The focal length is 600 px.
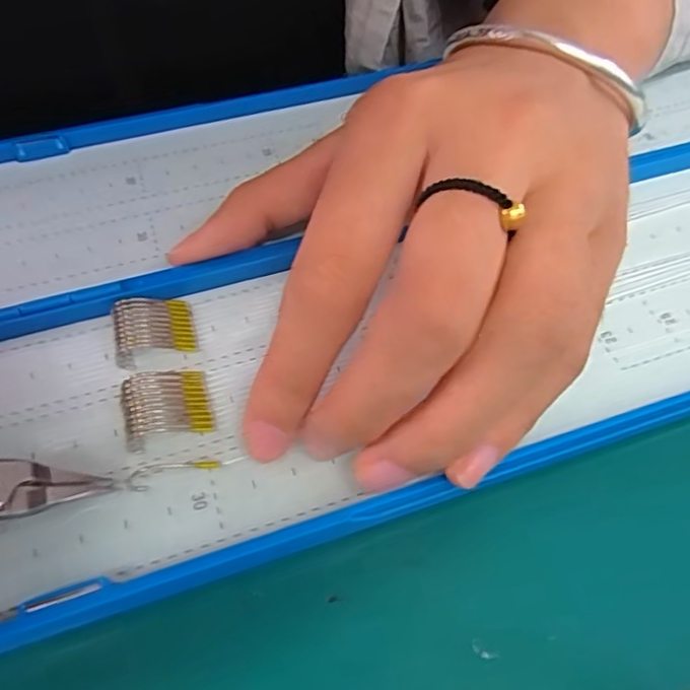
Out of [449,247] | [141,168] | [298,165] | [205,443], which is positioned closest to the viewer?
[449,247]

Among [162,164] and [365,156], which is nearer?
[365,156]

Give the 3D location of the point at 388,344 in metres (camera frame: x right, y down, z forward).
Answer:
(0.008, 0.000, 0.113)

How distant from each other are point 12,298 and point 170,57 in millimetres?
170

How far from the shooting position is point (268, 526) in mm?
138

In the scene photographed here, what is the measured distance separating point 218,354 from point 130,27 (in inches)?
8.18

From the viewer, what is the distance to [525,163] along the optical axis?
0.127 meters

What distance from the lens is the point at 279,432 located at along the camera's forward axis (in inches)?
5.49

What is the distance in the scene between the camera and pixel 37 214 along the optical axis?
8.03 inches

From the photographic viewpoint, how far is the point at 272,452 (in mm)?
144

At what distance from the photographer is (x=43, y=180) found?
213 mm

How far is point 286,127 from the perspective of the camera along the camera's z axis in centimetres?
23.1

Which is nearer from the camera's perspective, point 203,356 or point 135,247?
point 203,356

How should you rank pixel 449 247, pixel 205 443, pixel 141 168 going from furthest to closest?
pixel 141 168, pixel 205 443, pixel 449 247

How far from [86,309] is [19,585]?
7.5cm

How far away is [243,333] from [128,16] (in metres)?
0.206

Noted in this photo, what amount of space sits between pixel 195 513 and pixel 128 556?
1.7cm

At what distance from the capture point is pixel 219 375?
0.163 m

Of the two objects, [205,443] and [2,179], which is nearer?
[205,443]

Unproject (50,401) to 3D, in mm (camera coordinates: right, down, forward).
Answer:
(-78, 15, 159)

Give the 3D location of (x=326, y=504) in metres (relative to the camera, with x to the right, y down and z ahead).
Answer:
(-0.004, 0.037, 0.140)

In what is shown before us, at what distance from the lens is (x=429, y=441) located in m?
0.118
